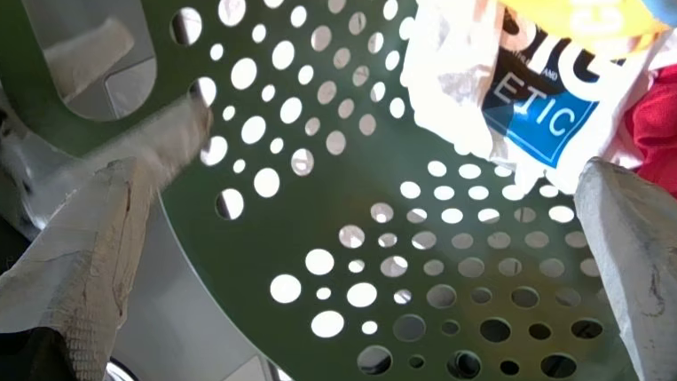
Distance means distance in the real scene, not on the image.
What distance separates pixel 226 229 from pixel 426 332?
0.138 metres

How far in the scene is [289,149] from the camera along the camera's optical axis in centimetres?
37.5

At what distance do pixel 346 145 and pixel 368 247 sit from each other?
7.2 cm

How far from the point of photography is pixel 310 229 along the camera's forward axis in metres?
0.382

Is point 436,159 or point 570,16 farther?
point 436,159

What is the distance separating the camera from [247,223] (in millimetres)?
368

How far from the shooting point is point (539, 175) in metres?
0.387

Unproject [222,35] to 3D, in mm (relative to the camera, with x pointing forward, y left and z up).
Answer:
(307, 63, 83)

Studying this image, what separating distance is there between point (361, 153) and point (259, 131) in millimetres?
82

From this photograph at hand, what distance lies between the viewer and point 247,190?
36.5 cm

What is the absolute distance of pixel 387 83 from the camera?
405 mm

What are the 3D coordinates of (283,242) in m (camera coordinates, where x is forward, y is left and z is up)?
(0.374, 0.037, -0.034)

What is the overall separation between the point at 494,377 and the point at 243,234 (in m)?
0.172

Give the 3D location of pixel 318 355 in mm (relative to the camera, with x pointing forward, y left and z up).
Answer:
(329, 13, -96)

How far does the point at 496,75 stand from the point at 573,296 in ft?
0.471

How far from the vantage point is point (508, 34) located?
0.358 metres

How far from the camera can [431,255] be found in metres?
0.382

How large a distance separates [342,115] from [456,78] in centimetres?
7.9

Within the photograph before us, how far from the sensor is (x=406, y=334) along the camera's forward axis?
339 millimetres
